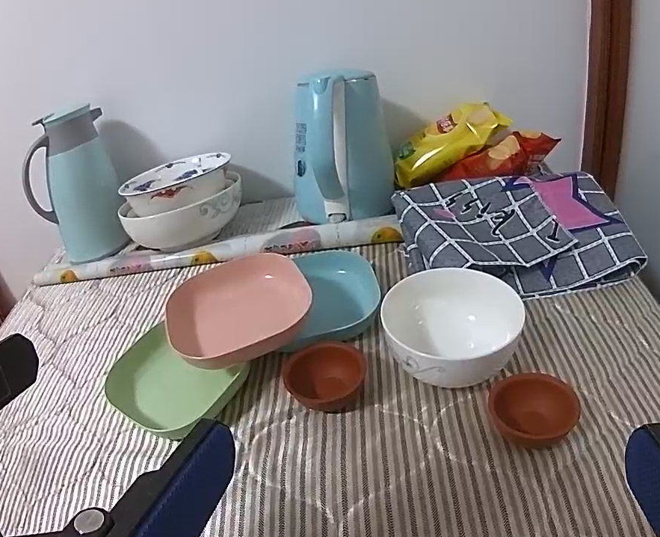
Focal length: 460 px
Is the separation between the surface at (221, 232) and the camera under 40 cm? Format: JSON -> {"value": false}
Distance, the surface at (221, 232) to the surface at (350, 345), in cm? Format: JSON -> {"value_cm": 36.8}
The surface at (423, 143) — depth, in cm? Format: JSON -> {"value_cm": 64.2}
So how far away from us is the surface at (126, 174) in this picture, in cm? Format: JSON -> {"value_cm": 76.0}
Camera distance of the surface at (350, 345), in cm? Format: JSON -> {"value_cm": 40.4}
Could you estimate how far the surface at (214, 16) is from the camera, in cm? Format: JSON -> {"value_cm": 62.8}
